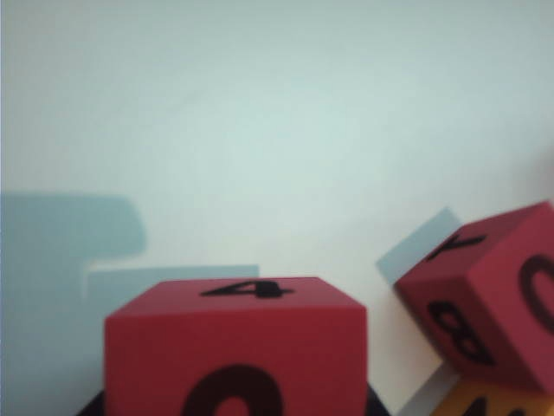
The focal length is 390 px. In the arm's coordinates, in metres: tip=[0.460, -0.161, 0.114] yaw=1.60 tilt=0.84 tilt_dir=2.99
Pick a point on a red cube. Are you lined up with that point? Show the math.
Red cube: pixel (270, 347)
Spot straight below the gripper: (245, 366)
Error right in the image ≈ 0.002 m
Error up in the image ≈ 0.005 m
Image right, in the arm's axes = (cos(yaw), sin(yaw)) = (cos(1.60), sin(1.60)) = (-0.029, 1.000)
Image up, in the arm's axes = (-sin(yaw), cos(yaw)) = (-1.000, -0.029)
Move = error right · image right + error up · image up = 0.002 · (-0.029, 1.000) + 0.005 · (-1.000, -0.029) = (-0.005, 0.002) m
Target = tip + move = (0.460, -0.161) + (-0.005, 0.002) = (0.455, -0.159) m
Distance to move = √((-0.005)² + 0.002²) = 0.005 m
Lined up (within 0.02 m)? 0.005 < 0.02, so yes
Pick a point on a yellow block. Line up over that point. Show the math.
Yellow block: pixel (472, 398)
Spot straight below the gripper: (245, 366)
Error right in the image ≈ 0.104 m
Error up in the image ≈ -0.016 m
Image right, in the arm's axes = (cos(yaw), sin(yaw)) = (cos(1.60), sin(1.60)) = (-0.029, 1.000)
Image up, in the arm's axes = (-sin(yaw), cos(yaw)) = (-1.000, -0.029)
Move = error right · image right + error up · image up = 0.104 · (-0.029, 1.000) + (-0.016) · (-1.000, -0.029) = (0.013, 0.104) m
Target = tip + move = (0.460, -0.161) + (0.013, 0.104) = (0.473, -0.057) m
Distance to move = √(0.013² + 0.104²) = 0.105 m
Already lined up (within 0.02 m)? 0.105 ≥ 0.02, so no
